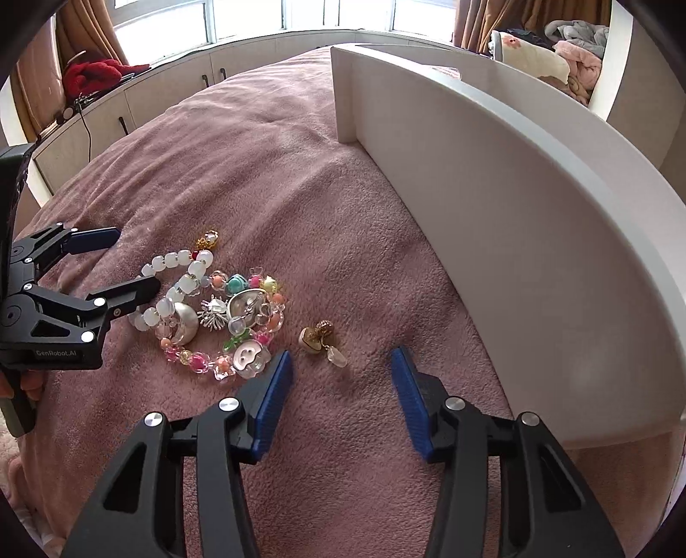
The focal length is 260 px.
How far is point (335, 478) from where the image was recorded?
3.49 inches

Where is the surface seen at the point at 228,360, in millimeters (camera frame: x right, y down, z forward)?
(-55, 36, 116)

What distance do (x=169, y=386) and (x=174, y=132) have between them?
298 mm

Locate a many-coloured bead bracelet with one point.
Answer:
(240, 344)

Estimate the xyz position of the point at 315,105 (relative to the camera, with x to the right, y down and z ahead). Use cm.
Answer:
(-3.1, -21.0, 25.6)

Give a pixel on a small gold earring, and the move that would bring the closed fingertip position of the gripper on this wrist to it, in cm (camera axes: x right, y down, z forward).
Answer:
(320, 337), offset (-1.2, -1.2, -0.5)

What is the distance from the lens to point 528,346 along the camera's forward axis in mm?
79

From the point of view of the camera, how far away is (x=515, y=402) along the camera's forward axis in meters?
0.092

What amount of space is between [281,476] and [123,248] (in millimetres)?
194

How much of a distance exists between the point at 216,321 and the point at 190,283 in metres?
0.028

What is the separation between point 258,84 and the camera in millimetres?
308

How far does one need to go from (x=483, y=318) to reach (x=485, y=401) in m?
0.040

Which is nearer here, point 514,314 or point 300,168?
point 514,314

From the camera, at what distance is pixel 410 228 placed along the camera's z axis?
0.163 m

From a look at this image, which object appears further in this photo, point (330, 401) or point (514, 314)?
point (330, 401)

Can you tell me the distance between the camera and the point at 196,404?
104 mm

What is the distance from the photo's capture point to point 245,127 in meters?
0.228

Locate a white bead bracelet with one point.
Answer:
(172, 275)

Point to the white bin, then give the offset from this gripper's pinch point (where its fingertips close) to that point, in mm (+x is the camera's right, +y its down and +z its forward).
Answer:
(515, 215), offset (53, -59, -61)

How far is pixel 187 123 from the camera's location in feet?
0.803

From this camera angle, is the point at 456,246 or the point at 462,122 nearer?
the point at 462,122
